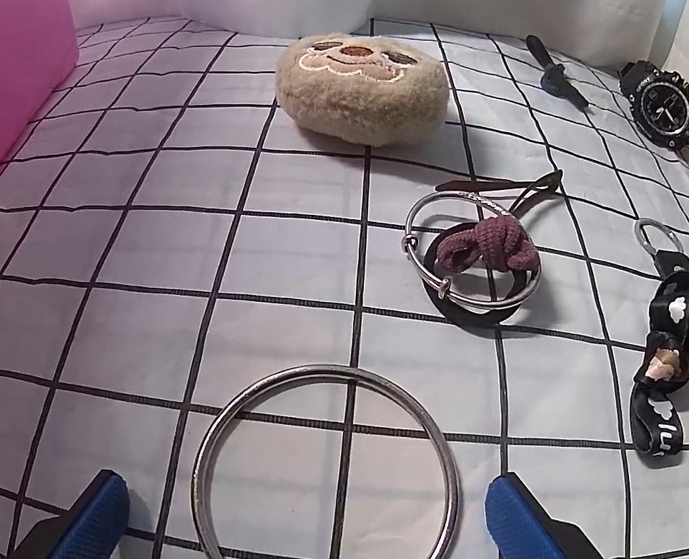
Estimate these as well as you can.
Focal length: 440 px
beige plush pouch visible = yes
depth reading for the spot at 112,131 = 19.5 cm
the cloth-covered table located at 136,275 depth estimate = 14.2 cm
